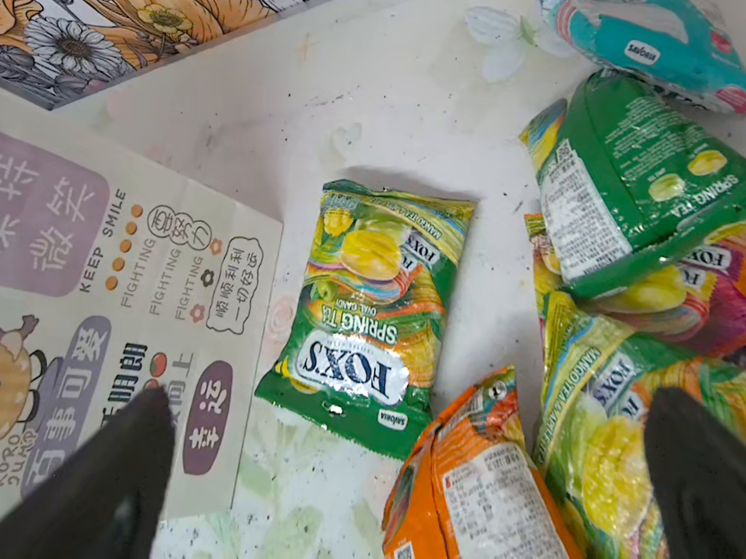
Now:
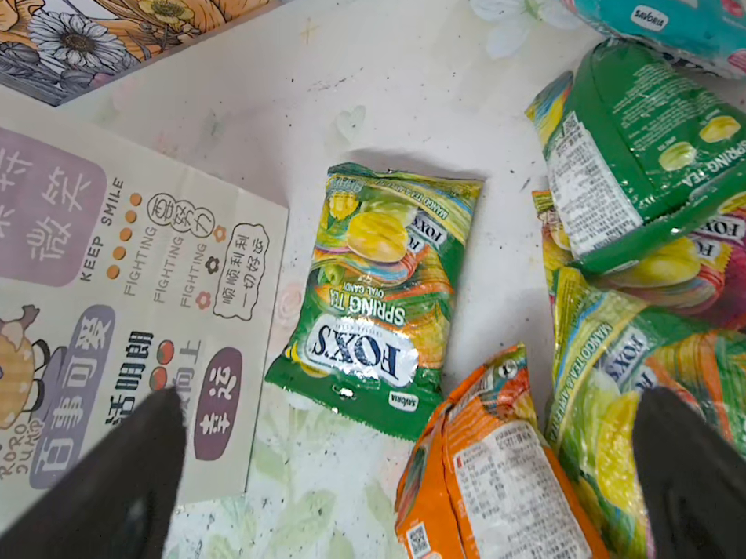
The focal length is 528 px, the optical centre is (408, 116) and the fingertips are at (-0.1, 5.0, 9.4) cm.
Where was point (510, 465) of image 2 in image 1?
[498, 486]
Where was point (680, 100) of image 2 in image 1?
[670, 133]
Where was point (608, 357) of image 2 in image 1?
[596, 381]
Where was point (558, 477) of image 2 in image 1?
[545, 499]
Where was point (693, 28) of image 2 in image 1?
[683, 63]
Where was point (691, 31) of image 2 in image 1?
[681, 66]
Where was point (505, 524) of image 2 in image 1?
[492, 545]
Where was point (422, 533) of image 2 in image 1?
[410, 552]
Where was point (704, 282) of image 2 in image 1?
[690, 310]
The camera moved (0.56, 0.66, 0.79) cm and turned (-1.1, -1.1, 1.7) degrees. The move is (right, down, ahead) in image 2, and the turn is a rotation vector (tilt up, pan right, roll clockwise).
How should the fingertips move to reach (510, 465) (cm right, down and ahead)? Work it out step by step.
Same point in image 1: (498, 486)
Lens distortion: small
Corrected for the turn = (498, 486) rotated by (1.1, 1.1, -1.7) degrees = (518, 469)
Shift in x = 518 − 510 = 8 px, too small to triangulate
Estimated depth ≈ 26.3 cm
Right of the camera ≈ 5.1 cm
Down from the camera ≈ 16.2 cm
Offset = (right, down, depth) − fingertips = (5.1, 16.2, 26.3) − (-0.1, 5.0, 9.4) = (5.2, 11.2, 16.9) cm
Is that point where the fingertips would close? no
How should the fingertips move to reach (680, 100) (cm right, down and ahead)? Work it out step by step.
Same point in image 1: (670, 133)
Lens distortion: small, but non-square pixels can throw off triangulation
Estimated depth ≈ 26.5 cm
Right of the camera = (x − centre x) × depth / focal length = (680 − 408) × 26.5 / 528 = 13.7 cm
Down from the camera = (y − centre y) × depth / focal length = (100 − 116) × 26.5 / 528 = -0.8 cm
Offset = (right, down, depth) − fingertips = (13.7, -0.8, 26.5) − (-0.1, 5.0, 9.4) = (13.8, -5.8, 17.1) cm
Is that point where the fingertips would close? no
